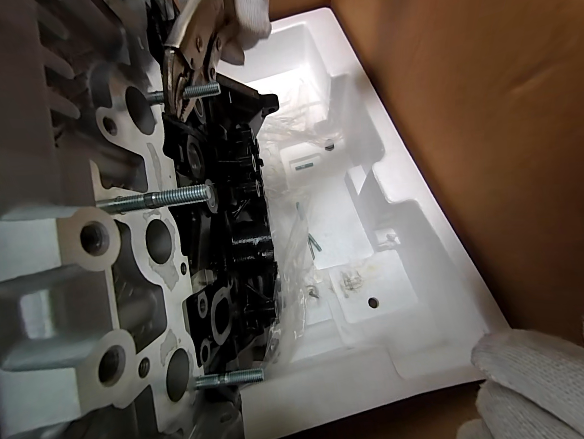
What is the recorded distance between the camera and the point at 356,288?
487 mm

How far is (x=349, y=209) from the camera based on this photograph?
1.902ft

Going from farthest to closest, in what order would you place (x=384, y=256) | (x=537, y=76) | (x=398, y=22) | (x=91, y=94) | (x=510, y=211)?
(x=384, y=256) → (x=398, y=22) → (x=510, y=211) → (x=537, y=76) → (x=91, y=94)

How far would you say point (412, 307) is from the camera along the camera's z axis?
1.510 ft

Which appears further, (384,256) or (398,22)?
(384,256)

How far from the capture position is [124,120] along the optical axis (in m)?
0.128

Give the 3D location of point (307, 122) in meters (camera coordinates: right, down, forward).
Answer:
(0.036, -0.225, 0.585)

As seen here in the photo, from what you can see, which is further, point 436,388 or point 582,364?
point 436,388

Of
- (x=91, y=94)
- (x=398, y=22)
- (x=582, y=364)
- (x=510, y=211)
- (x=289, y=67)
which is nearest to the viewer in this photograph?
(x=582, y=364)

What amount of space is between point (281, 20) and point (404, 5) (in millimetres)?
296

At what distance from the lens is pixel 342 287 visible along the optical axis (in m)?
0.493

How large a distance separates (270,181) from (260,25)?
369 millimetres

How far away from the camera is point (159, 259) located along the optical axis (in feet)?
0.495

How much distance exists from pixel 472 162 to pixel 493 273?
0.454ft

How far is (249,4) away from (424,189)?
32.3 cm

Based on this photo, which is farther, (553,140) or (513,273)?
(513,273)

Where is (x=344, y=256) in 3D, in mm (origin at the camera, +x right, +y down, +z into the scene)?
(110, 76, 522)

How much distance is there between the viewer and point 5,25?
6.1 centimetres

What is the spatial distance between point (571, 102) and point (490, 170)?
3.65 inches

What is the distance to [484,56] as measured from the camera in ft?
0.835

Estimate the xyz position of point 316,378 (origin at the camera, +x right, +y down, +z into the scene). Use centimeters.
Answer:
(3.0, 19.1, 30.1)

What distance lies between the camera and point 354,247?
1.746 feet

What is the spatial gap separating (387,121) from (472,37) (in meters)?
0.170
